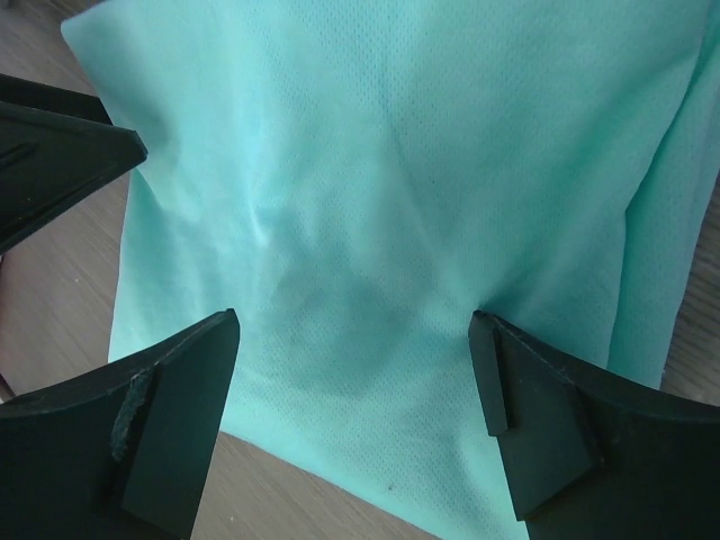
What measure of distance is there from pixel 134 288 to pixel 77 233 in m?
0.133

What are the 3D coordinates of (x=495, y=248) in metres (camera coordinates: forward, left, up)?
(0.135, -0.041, 0.007)

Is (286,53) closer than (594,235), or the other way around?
(594,235)

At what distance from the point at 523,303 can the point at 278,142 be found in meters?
0.098

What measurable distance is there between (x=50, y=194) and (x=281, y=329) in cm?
9.9

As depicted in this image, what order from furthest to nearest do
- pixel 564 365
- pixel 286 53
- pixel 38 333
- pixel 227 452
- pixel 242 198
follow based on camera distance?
pixel 38 333
pixel 227 452
pixel 242 198
pixel 286 53
pixel 564 365

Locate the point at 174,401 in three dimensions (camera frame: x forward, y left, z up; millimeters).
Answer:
(99, 42, -30)

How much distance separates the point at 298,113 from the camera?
5.83 inches

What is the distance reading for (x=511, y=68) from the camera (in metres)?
0.118

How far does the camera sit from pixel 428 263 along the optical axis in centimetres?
14.6

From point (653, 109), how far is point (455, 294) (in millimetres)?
73

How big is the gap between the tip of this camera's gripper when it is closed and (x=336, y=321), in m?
0.015

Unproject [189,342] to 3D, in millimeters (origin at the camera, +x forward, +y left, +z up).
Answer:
(109, 43, -18)

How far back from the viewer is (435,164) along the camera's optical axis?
13.5 cm

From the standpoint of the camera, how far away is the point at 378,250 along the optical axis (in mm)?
151

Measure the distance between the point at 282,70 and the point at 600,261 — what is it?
0.377 feet

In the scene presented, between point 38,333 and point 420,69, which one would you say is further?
point 38,333

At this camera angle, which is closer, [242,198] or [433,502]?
[433,502]

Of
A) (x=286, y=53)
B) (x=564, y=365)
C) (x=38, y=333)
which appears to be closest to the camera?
(x=564, y=365)

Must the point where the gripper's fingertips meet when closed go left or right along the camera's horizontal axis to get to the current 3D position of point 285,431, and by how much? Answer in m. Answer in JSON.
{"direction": "left", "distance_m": 0.028}

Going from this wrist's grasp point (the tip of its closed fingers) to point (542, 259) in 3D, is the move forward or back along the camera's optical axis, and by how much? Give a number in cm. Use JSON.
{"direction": "back", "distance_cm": 2.1}

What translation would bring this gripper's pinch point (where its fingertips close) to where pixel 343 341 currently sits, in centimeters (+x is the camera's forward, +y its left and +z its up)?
(1.4, 0.4, -0.9)

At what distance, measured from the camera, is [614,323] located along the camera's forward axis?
0.126 meters

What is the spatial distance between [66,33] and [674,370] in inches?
9.77

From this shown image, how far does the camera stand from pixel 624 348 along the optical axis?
0.126m

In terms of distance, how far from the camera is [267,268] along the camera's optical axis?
0.172 m

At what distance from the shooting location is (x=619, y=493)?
0.220ft
